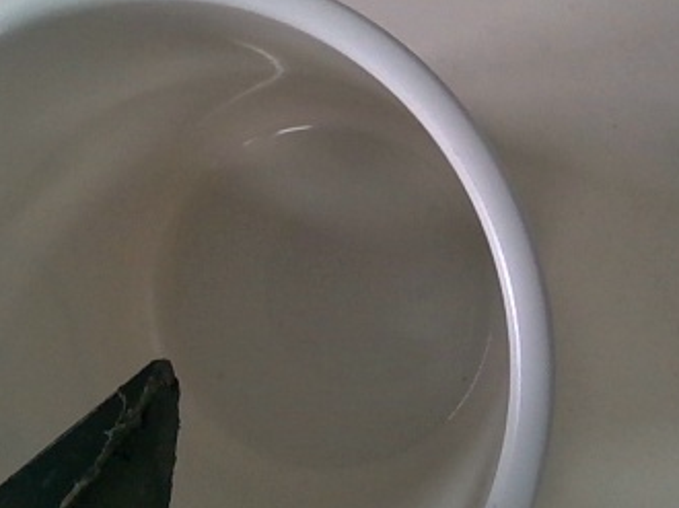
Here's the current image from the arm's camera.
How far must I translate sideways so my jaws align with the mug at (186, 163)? Something like 5.6 cm left.
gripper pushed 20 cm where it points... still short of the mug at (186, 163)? no
